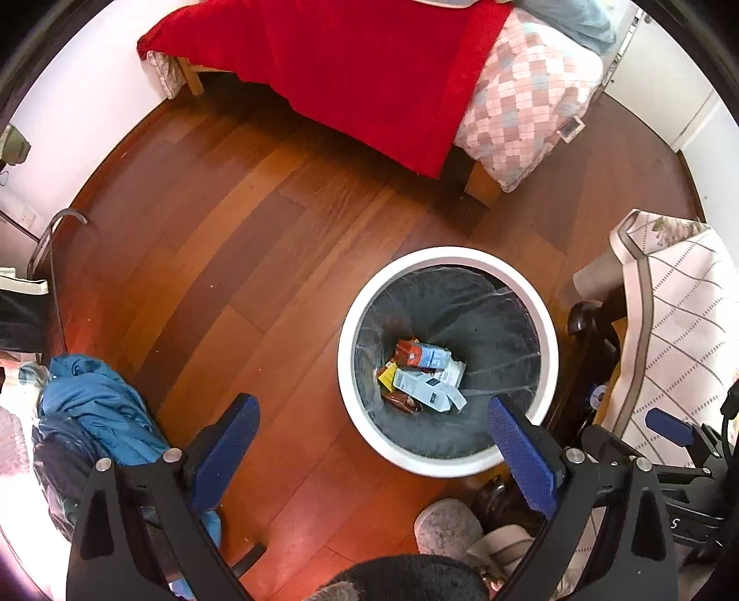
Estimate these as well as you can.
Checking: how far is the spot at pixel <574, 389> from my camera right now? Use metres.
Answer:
About 0.466 m
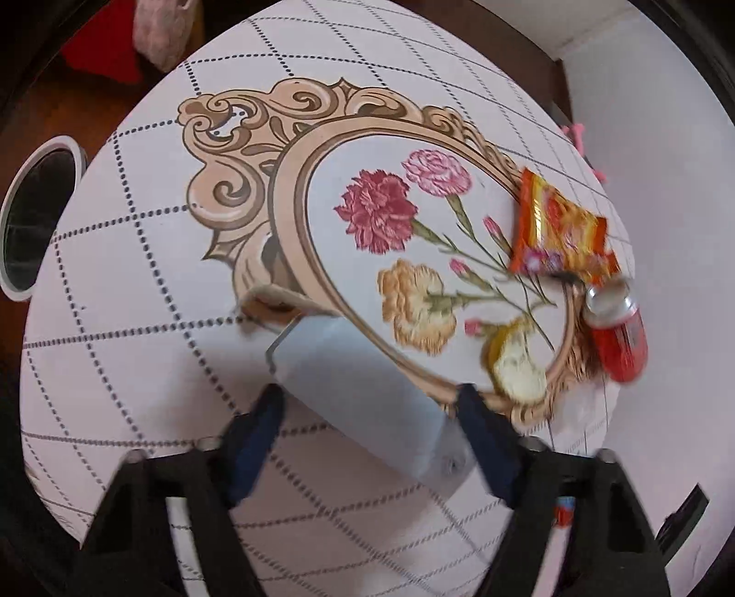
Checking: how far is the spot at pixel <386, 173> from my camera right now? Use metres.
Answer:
About 0.239 m
